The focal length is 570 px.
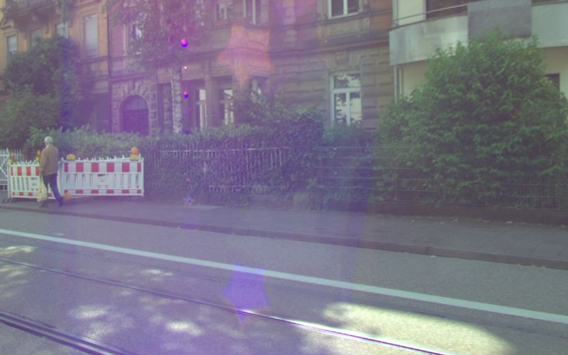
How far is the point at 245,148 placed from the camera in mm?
13246

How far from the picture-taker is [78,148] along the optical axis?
16.2 m

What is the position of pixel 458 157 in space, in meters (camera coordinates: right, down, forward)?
(2.92, -0.35, 10.50)

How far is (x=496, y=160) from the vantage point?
1064 centimetres

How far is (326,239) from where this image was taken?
9220 mm

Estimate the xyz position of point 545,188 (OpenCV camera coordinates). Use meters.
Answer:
(4.25, 0.16, 10.44)

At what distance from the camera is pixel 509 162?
10.4 m

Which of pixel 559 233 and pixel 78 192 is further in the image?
pixel 78 192

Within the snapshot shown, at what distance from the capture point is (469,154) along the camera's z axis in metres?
10.8

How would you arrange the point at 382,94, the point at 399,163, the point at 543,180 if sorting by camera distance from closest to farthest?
the point at 543,180, the point at 399,163, the point at 382,94

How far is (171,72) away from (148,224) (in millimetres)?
9660

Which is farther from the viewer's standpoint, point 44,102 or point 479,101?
point 44,102

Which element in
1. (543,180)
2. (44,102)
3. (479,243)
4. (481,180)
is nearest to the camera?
(479,243)

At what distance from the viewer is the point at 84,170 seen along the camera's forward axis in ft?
46.6

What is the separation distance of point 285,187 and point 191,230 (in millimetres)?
3098

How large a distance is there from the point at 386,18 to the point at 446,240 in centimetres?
1038

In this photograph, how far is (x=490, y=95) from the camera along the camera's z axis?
34.2 ft

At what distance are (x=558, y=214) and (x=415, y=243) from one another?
304cm

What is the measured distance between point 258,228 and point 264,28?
10694 millimetres

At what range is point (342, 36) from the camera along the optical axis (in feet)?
59.9

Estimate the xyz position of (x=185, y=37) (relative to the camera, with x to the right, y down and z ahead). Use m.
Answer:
(-3.01, -4.18, 17.10)

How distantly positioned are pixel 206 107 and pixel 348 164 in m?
7.21

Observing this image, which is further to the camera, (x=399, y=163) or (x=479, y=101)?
(x=399, y=163)
